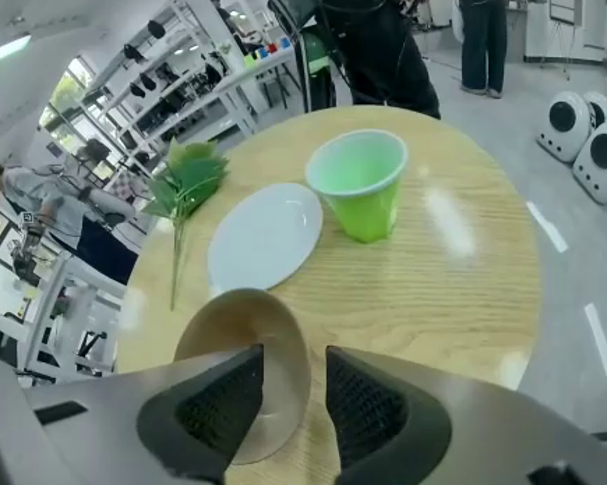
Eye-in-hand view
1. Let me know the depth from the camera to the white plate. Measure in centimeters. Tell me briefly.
24.0 centimeters or so.
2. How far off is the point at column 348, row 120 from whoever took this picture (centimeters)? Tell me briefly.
About 32.6 centimeters.
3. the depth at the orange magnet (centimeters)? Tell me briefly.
I can't spot any orange magnet.
